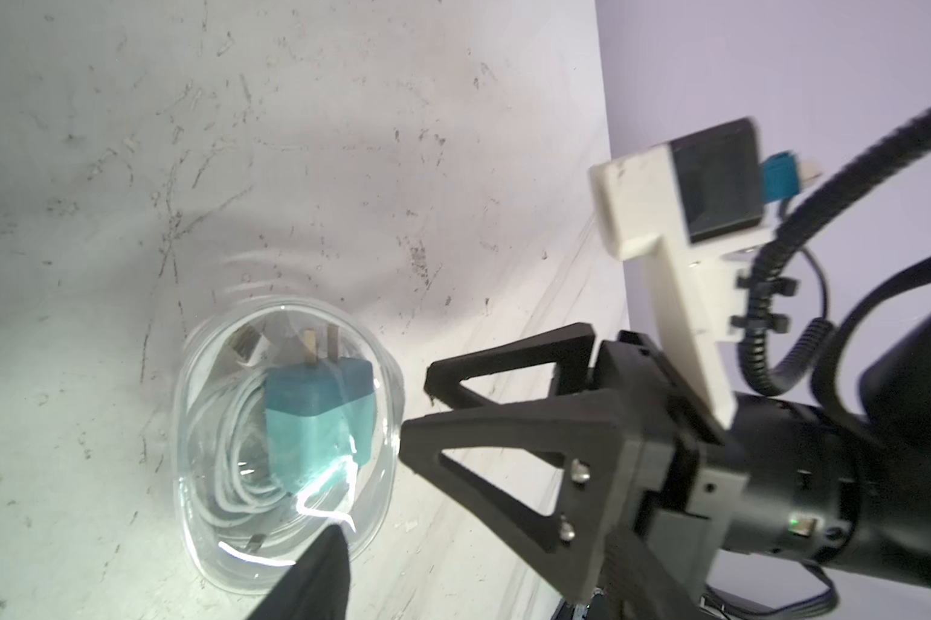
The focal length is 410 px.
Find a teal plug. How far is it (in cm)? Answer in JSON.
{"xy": [318, 393], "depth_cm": 16.3}
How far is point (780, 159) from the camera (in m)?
0.124
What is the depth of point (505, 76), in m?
0.331
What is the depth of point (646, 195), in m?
0.124
